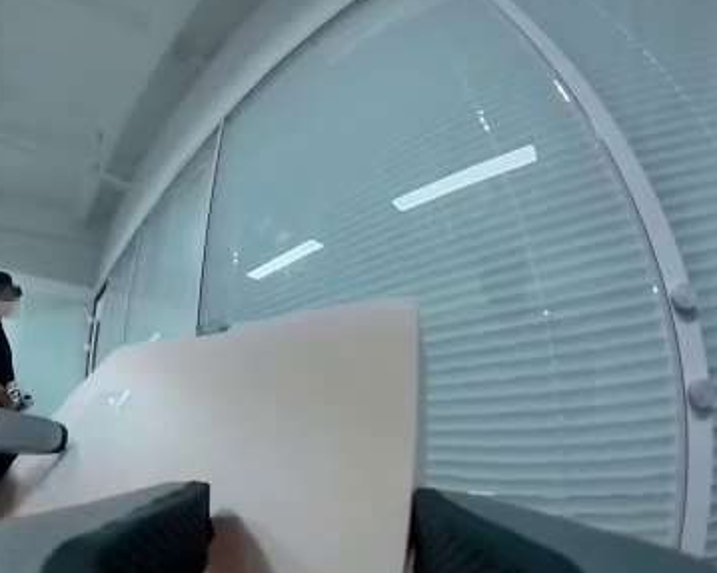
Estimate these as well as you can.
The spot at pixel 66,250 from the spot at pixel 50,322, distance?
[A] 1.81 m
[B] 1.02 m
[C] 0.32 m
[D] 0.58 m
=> [B] 1.02 m
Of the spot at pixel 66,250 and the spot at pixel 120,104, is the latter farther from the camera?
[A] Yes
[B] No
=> [B] No
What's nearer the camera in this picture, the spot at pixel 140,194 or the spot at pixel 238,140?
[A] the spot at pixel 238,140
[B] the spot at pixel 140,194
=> [A] the spot at pixel 238,140
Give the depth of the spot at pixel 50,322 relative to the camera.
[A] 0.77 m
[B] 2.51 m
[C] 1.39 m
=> [B] 2.51 m
